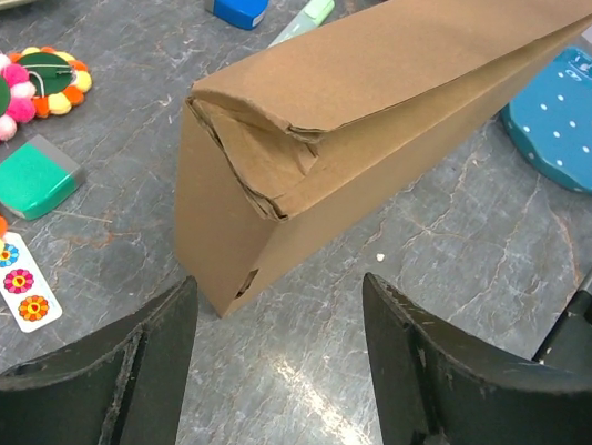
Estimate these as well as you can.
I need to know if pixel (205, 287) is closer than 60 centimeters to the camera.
yes
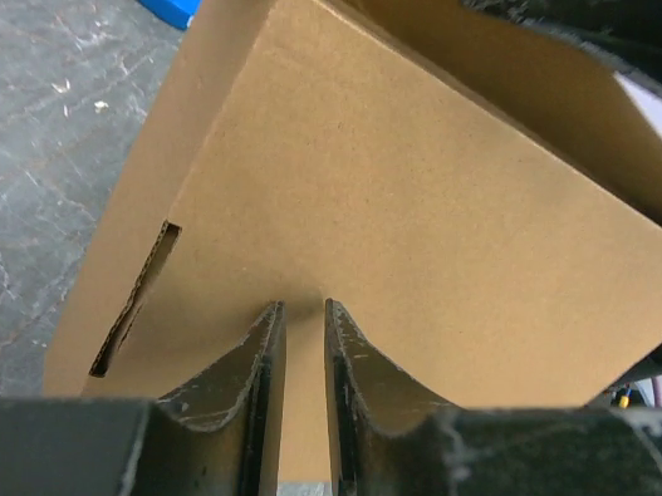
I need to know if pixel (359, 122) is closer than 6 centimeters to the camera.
no
